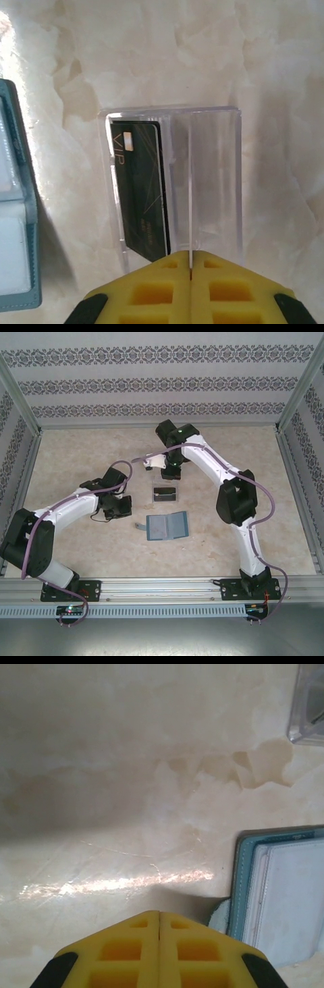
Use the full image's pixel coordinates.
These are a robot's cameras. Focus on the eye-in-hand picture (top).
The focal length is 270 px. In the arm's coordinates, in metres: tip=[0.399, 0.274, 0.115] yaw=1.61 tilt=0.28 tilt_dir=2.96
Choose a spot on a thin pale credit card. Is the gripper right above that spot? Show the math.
Thin pale credit card: at (191, 182)
Spot straight below the gripper: (182, 189)
Error right in the picture ≈ 0.006 m
Error up in the picture ≈ 0.005 m
Picture right, in the arm's axes = (cos(yaw), sin(yaw)) = (cos(1.61), sin(1.61)) = (-0.039, 0.999)
Picture up, in the arm's axes = (-sin(yaw), cos(yaw)) = (-0.999, -0.039)
Move = error right · picture right + error up · picture up = 0.006 · (-0.039, 0.999) + 0.005 · (-0.999, -0.039) = (-0.005, 0.006) m
Target = tip + move = (0.399, 0.274) + (-0.005, 0.006) = (0.394, 0.280) m
Length of the move = √((-0.005)² + 0.006²) = 0.008 m
Lined up (within 0.02 m)? 0.008 < 0.02, so yes
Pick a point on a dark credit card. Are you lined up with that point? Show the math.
Dark credit card: at (139, 189)
Spot straight below the gripper: (182, 189)
Error right in the picture ≈ -0.026 m
Error up in the picture ≈ 0.010 m
Picture right, in the arm's axes = (cos(yaw), sin(yaw)) = (cos(1.61), sin(1.61)) = (-0.039, 0.999)
Picture up, in the arm's axes = (-sin(yaw), cos(yaw)) = (-0.999, -0.039)
Move = error right · picture right + error up · picture up = -0.026 · (-0.039, 0.999) + 0.010 · (-0.999, -0.039) = (-0.009, -0.026) m
Target = tip + move = (0.399, 0.274) + (-0.009, -0.026) = (0.390, 0.248) m
Length of the move = √((-0.009)² + (-0.026)²) = 0.028 m
Lined up (within 0.02 m)? 0.028 ≥ 0.02, so no
